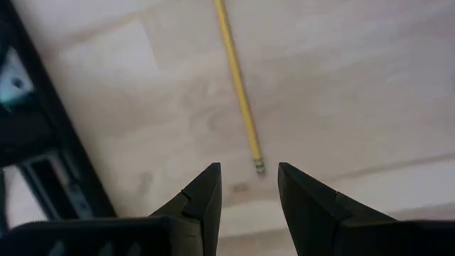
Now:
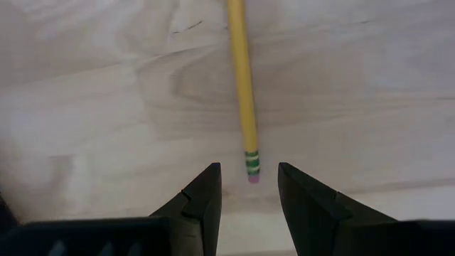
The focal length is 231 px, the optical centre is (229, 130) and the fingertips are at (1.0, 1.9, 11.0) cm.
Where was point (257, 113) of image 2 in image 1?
[258, 134]
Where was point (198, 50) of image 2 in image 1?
[221, 104]
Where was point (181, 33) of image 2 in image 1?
[212, 96]
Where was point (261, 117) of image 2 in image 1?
[261, 138]
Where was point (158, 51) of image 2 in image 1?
[200, 107]
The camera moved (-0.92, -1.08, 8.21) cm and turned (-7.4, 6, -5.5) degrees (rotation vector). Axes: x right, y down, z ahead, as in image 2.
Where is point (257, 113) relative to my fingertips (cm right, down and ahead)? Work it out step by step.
Match in image 1: (258, 134)
Lens distortion: small
Corrected for the turn = (258, 134) rotated by (7.4, -6, 5.5) degrees = (235, 106)
Disparity in x = 235 - 257 = -22 px
Pixels from centre = 235 - 229 = 6 px
Depth = (focal length × move right - pixels from centre × move ahead) / disparity = (231 × (-0.92) - 6 × 8.21) / (-22) = (-212.52 - 49.26) / (-22) = -261.78 / (-22) = 11.9 cm
Right of the camera = (x - centre x) × depth / focal length = (257 - 229) × 11.9 / 231 = 1.4 cm
Down from the camera = (y - centre y) × depth / focal length = (113 - 130) × 11.9 / 231 = -0.9 cm
From the fingertips = (right, down, depth) - fingertips = (1.4, -0.9, 11.9) - (1.0, 1.9, 11.0) = (0.4, -2.8, 0.9) cm
If I closed now, would that point be between the fingertips? no
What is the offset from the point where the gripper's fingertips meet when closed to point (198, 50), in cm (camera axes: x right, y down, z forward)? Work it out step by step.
Match in image 1: (221, 104)
Lens distortion: small
Corrected for the turn = (221, 104) rotated by (7.4, -6, 5.5) degrees = (200, 71)
Disparity in y = 71 - 50 = 21 px
Pixels from centre = 71 - 130 = -59 px
Depth = (focal length × move down - pixels from centre × move ahead) / disparity = (231 × (-1.08) - (-59) × 8.21) / 21 = (-249.48 - (-484.39)) / 21 = 234.91 / 21 = 11.2 cm
Right of the camera = (x - centre x) × depth / focal length = (198 - 229) × 11.2 / 231 = -1.5 cm
Down from the camera = (y - centre y) × depth / focal length = (50 - 130) × 11.2 / 231 = -3.9 cm
From the fingertips = (right, down, depth) - fingertips = (-1.5, -3.9, 11.2) - (1.0, 1.9, 11.0) = (-2.5, -5.8, 0.2) cm
If I closed now, would that point be between the fingertips? no
